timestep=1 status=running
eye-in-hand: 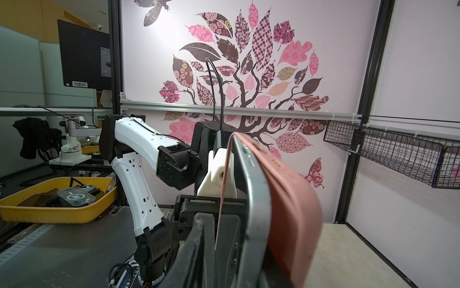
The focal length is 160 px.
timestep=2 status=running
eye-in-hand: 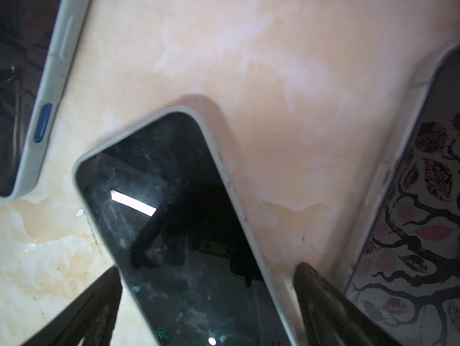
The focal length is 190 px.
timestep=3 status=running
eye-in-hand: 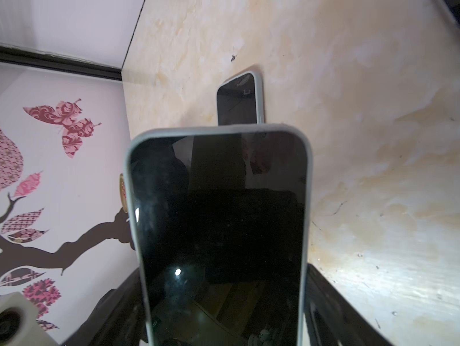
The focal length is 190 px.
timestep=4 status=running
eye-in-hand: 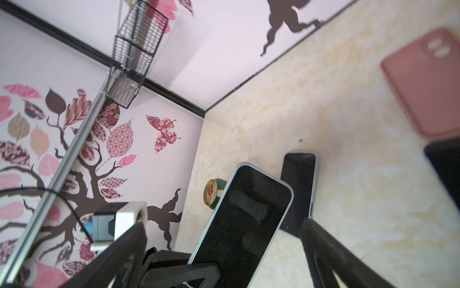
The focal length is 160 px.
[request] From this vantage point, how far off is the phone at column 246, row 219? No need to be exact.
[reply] 18 cm.
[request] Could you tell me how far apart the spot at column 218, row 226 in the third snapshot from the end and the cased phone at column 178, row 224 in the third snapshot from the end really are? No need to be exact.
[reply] 2 cm.
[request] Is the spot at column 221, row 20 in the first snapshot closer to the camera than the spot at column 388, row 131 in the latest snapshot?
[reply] No.
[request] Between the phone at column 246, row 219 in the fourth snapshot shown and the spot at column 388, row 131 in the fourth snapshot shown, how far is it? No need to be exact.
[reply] 25 cm.
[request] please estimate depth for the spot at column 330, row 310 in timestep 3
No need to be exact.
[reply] 7 cm.
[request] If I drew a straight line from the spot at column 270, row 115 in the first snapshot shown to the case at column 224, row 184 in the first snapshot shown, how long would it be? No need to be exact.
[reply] 57 cm.
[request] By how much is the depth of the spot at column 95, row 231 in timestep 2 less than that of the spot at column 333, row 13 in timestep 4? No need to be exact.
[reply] 32 cm.
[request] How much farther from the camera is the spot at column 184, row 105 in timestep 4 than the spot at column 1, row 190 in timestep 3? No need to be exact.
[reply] 38 cm.
